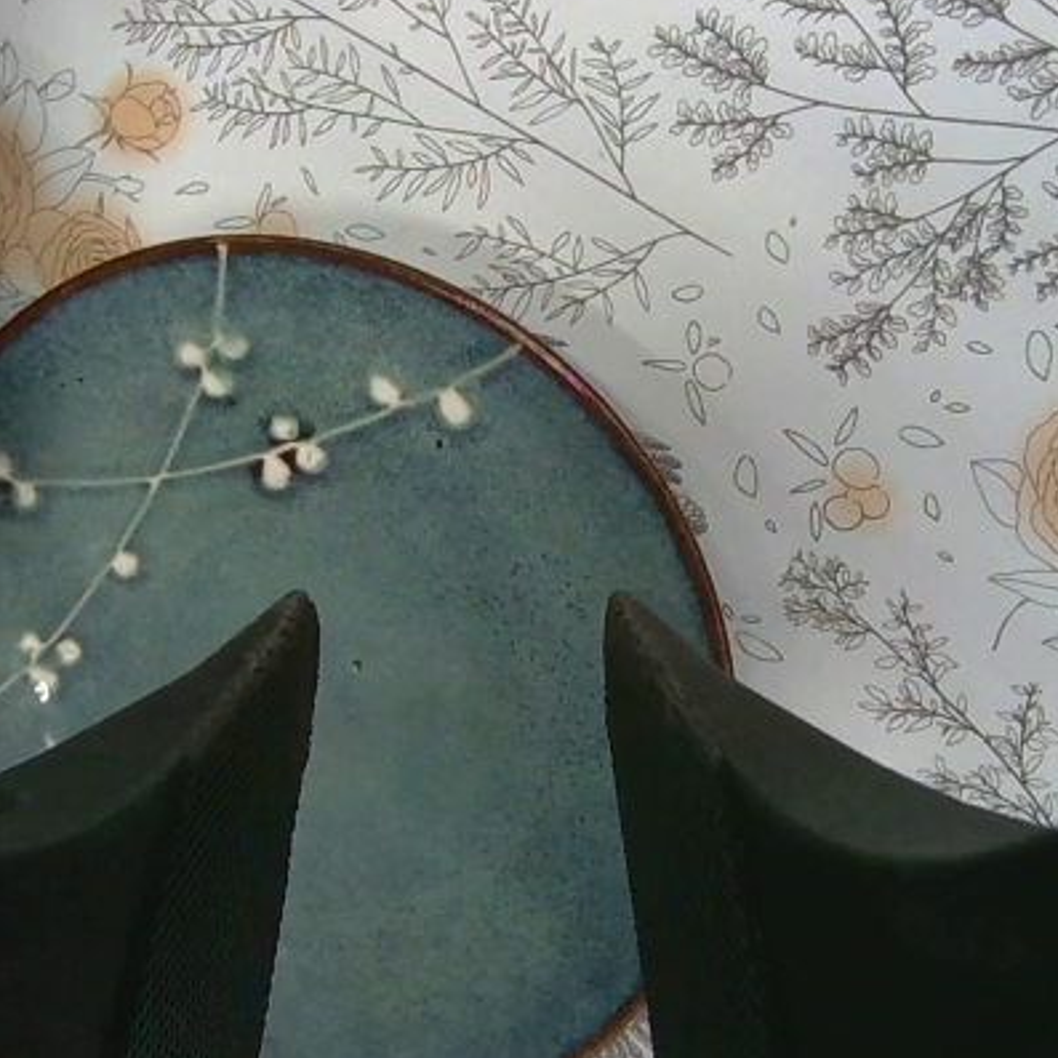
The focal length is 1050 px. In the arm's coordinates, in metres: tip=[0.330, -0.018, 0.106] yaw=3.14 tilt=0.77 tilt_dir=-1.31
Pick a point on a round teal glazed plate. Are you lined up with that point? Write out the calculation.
Round teal glazed plate: pixel (209, 430)
Spot straight below the gripper: (556, 520)
Offset right in the image ≈ -0.083 m
Offset up in the image ≈ 0.017 m
Image right, in the arm's axes = (cos(yaw), sin(yaw)) = (cos(3.14), sin(3.14)) = (-1.000, 0.002)
Image up, in the arm's axes = (-sin(yaw), cos(yaw)) = (-0.002, -1.000)
Move = offset right × image right + offset up × image up = -0.083 × (-1.000, 0.002) + 0.017 × (-0.002, -1.000) = (0.083, -0.017) m
Goal = tip + move = (0.330, -0.018) + (0.083, -0.017) = (0.413, -0.035) m
Length of the move = √(0.083² + (-0.017)²) = 0.085 m
Lined up (within 0.02 m)? 0.085 ≥ 0.02, so no
